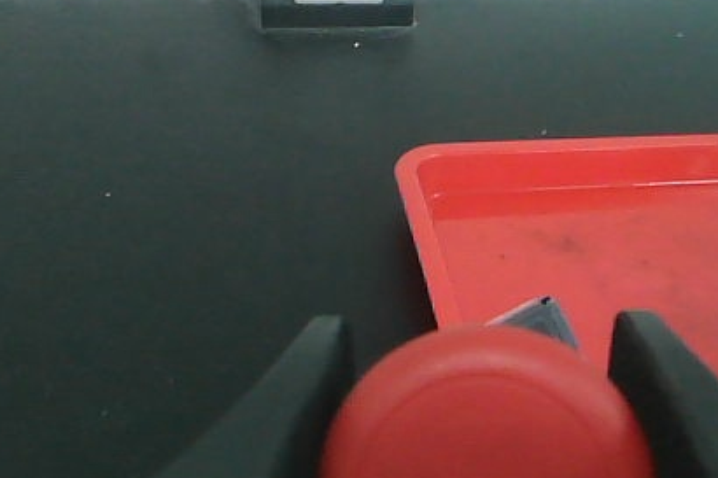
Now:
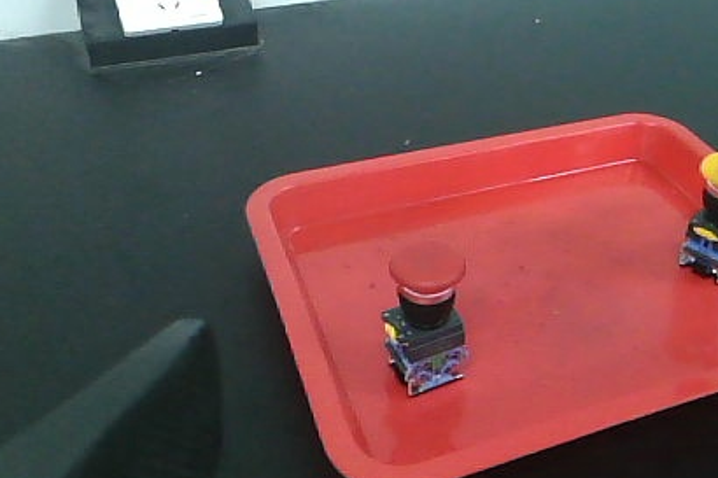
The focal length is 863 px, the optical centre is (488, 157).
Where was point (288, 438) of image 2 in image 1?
hidden
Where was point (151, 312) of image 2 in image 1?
[303, 249]
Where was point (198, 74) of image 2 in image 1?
[356, 46]
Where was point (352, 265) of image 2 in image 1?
[486, 236]
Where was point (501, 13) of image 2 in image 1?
[645, 24]
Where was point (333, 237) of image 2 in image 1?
[470, 208]
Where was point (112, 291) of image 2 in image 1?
[270, 226]
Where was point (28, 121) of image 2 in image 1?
[205, 68]
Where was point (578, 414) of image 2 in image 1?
hidden
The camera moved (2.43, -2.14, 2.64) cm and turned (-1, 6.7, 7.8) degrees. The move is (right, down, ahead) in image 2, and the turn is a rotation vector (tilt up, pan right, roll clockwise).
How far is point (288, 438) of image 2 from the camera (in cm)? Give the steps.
Match in image 1: hidden, so can't triangulate
Depth by eye ≈ 42.6 cm
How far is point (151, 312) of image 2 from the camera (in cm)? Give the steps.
Match in image 1: (303, 249)
Lens distortion: small
Without the rotation = (303, 249) rotated by (1, -6.7, -7.8) degrees = (209, 268)
Disparity in x = 209 − 151 = 58 px
Pixels from centre = 209 − 488 = -279 px
Depth = (focal length × move right − pixels from centre × move ahead) ÷ disparity = (863 × 2.43 − (-279) × 2.64) ÷ 58 = (2097.09 − (-736.56)) ÷ 58 = 2833.65 ÷ 58 = 48.9 cm
